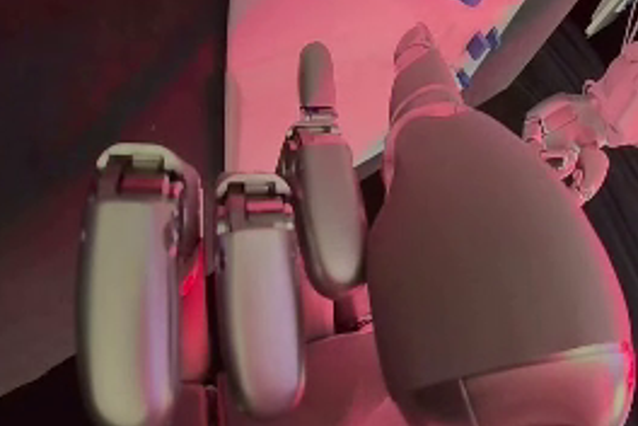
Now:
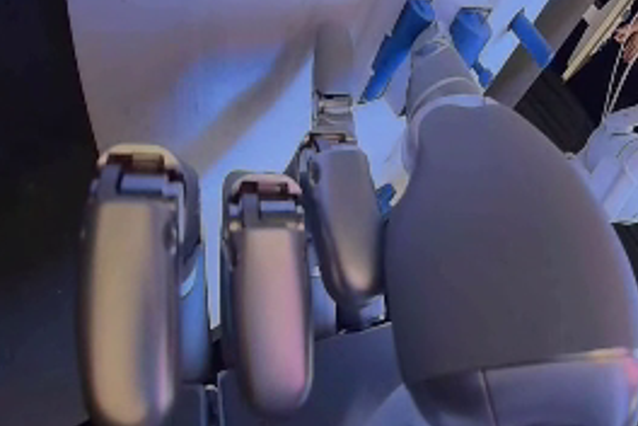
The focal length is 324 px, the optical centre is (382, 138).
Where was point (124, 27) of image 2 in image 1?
out of view
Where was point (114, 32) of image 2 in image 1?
out of view
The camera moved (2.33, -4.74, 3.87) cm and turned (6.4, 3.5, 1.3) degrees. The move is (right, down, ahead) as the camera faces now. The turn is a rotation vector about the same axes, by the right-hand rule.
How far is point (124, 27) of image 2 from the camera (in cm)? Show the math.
Match in image 1: out of view, so can't triangulate
Depth ≈ 6.8 cm
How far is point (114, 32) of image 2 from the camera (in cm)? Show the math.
Match in image 1: out of view, so can't triangulate
Depth ≈ 6.7 cm
